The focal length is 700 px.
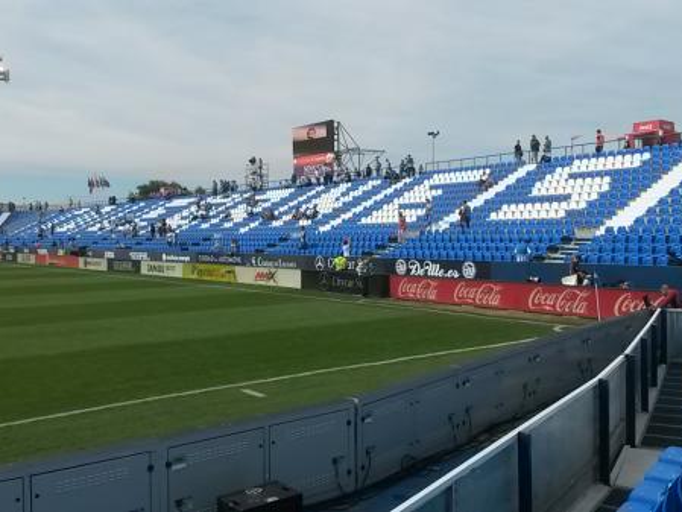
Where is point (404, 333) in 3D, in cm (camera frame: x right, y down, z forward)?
(178, 215, 1944)

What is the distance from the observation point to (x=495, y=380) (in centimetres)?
1027

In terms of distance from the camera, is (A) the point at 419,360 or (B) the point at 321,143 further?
(B) the point at 321,143

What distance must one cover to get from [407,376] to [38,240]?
67.4 m

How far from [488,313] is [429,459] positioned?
1541 cm

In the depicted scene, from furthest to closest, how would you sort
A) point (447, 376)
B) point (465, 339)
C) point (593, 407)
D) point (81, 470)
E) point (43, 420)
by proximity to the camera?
point (465, 339) > point (43, 420) > point (447, 376) > point (593, 407) > point (81, 470)

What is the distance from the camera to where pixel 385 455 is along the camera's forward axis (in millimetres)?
8329

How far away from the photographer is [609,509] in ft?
23.3

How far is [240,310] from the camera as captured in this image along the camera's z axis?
25.4 m

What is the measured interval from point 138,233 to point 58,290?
30.1 meters

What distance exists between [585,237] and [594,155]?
10064 mm

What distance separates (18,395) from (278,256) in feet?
90.3

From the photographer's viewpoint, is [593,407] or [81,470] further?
[593,407]

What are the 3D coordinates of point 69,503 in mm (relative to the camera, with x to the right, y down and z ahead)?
(-2163, 1973, 5683)

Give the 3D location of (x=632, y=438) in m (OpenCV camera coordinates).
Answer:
(3.87, 2.42, 9.15)

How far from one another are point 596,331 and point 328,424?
7.02m

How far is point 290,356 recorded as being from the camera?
16047 mm

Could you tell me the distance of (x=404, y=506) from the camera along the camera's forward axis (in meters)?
3.85

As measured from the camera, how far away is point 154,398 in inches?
482

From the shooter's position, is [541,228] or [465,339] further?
[541,228]

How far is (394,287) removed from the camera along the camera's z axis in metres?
29.6

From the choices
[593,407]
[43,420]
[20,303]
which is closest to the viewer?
[593,407]

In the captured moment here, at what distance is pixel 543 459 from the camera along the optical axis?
626 centimetres
